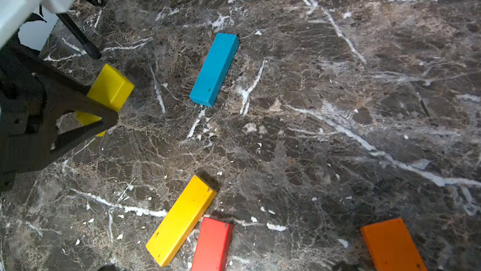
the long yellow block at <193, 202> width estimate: 0.032 meters
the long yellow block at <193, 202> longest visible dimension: 0.090 meters
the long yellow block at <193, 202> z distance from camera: 0.232 meters
